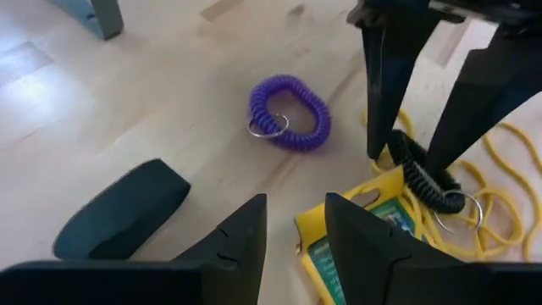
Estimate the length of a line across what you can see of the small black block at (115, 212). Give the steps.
Physical size ~ 2.8 cm
Opposite edges: (98, 195), (144, 241)
Size in pixels = sqrt((144 - 98)**2 + (241 - 195)**2) = 65 px
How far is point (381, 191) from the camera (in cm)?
14.4
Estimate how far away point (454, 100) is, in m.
0.147
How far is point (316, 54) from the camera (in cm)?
20.7
